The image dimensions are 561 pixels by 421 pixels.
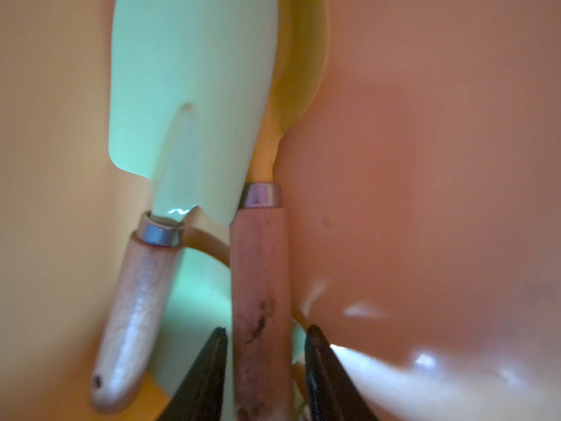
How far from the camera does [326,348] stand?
8.1 cm

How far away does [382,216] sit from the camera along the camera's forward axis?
82mm

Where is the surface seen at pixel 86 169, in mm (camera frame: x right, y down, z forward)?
(-82, -16, 94)

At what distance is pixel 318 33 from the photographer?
0.07 meters

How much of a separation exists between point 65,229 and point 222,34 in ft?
0.31

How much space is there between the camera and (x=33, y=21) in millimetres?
68

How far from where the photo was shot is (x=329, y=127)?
82 mm

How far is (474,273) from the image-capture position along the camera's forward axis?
76 millimetres

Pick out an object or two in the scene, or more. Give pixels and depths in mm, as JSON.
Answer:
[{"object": "shovel", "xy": [257, 277], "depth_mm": 80}]

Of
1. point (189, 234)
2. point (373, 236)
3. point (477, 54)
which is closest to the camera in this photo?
point (477, 54)

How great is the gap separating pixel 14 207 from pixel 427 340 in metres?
0.15

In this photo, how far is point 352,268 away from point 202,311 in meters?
0.07

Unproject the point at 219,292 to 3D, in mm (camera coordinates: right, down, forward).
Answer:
(-29, 35, 108)

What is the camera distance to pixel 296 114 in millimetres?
78

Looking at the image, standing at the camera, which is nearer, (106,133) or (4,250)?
(4,250)

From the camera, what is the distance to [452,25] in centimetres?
6.4

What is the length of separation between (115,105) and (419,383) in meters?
0.15

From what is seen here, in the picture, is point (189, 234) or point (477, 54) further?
point (189, 234)
